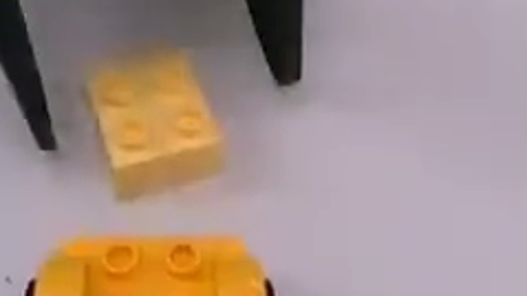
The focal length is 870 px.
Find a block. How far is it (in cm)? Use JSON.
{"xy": [159, 133], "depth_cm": 25.4}
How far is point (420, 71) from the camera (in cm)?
29.5
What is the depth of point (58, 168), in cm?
26.3
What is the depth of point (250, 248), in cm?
25.0
